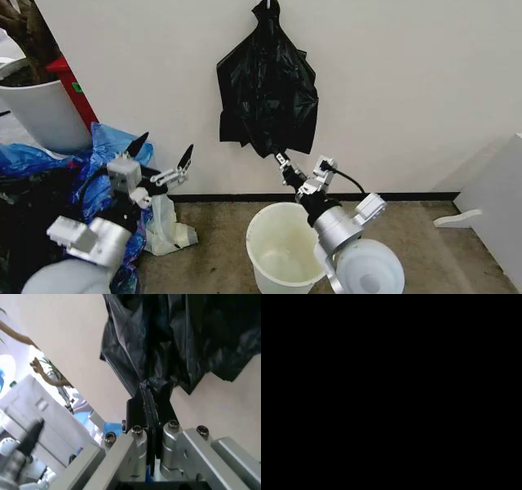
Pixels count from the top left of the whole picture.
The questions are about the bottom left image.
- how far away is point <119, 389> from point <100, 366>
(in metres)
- 0.102 m
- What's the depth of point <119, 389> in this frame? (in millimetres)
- 543 mm
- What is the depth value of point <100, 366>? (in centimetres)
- 51.4 cm
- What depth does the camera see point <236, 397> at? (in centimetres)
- 37.9 cm
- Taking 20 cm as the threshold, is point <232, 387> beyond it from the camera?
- yep
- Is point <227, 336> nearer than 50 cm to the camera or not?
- yep
